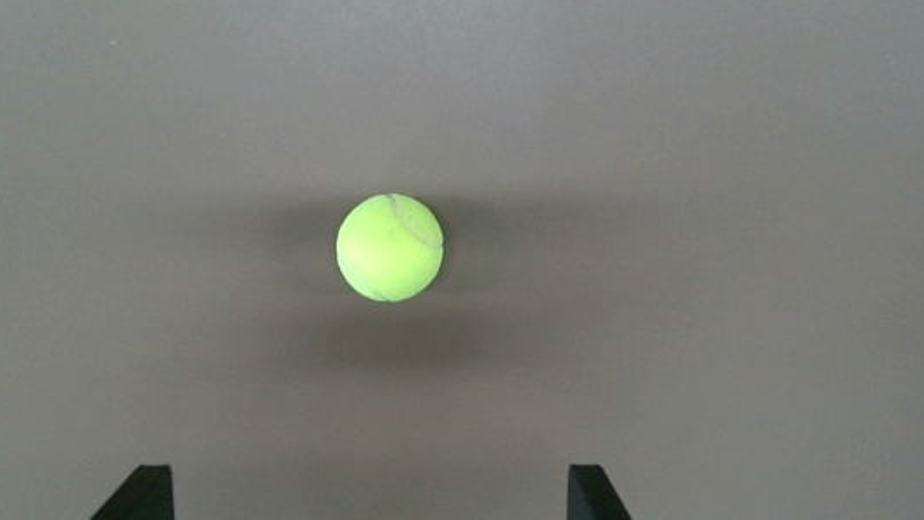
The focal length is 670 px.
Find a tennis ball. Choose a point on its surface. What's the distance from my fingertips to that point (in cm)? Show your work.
Where the fingertips would meet: at (372, 476), depth ≈ 16.4 cm
Tennis ball: at (392, 237), depth ≈ 39.7 cm
Ahead = object depth − fingertip depth = 39.7 − 16.4 = 23.3 cm
Right of the fingertips ≈ -0.3 cm
Down from the fingertips ≈ -5.4 cm
Distance = √(ahead² + right² + down²) = √(23.3² + (-0.3)² + (-5.4)²) = 23.9 cm
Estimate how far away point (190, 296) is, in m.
0.454
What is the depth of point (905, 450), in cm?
47.4
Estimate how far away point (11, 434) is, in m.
0.479
